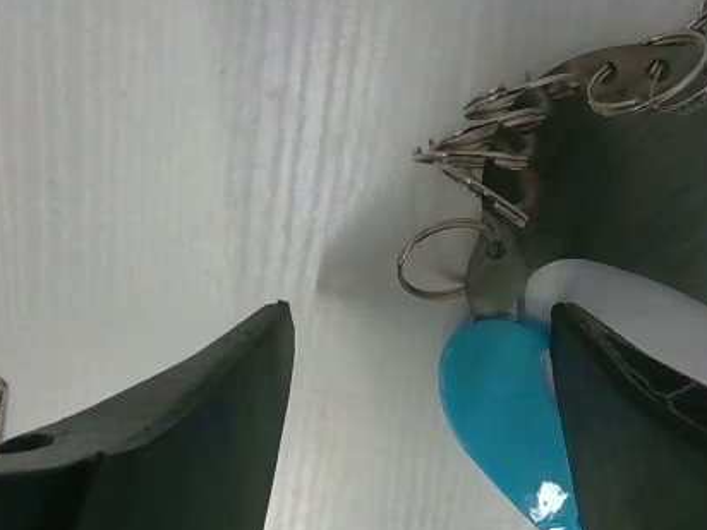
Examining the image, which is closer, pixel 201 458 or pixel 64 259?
pixel 201 458

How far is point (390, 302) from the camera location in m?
0.159

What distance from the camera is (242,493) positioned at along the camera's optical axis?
0.115m

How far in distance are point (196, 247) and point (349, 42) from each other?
0.211 ft

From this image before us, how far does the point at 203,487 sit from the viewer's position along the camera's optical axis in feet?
0.316

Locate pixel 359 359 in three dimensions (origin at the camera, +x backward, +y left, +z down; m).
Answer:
(-0.168, -0.002, 0.023)

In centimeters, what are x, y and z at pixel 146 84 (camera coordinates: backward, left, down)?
(-15.6, 4.7, -4.1)

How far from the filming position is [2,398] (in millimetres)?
212

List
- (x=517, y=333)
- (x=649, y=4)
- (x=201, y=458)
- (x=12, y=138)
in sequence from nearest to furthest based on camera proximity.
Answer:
(x=201, y=458)
(x=649, y=4)
(x=517, y=333)
(x=12, y=138)

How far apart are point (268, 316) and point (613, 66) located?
3.29 inches

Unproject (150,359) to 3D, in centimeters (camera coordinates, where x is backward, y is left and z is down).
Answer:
(-18.8, 5.4, 2.5)

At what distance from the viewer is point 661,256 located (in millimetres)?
133

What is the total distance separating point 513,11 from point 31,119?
0.118 meters

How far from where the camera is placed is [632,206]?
13.1cm

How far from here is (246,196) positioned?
160 mm

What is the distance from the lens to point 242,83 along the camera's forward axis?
14.9 centimetres

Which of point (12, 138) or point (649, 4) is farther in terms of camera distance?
point (12, 138)

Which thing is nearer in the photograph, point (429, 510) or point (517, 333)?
point (517, 333)

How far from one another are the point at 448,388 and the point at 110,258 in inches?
3.63

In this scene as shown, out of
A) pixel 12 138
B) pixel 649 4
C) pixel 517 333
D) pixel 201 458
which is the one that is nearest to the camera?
pixel 201 458

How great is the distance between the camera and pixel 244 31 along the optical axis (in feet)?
0.473

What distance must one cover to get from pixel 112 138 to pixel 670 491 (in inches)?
5.55
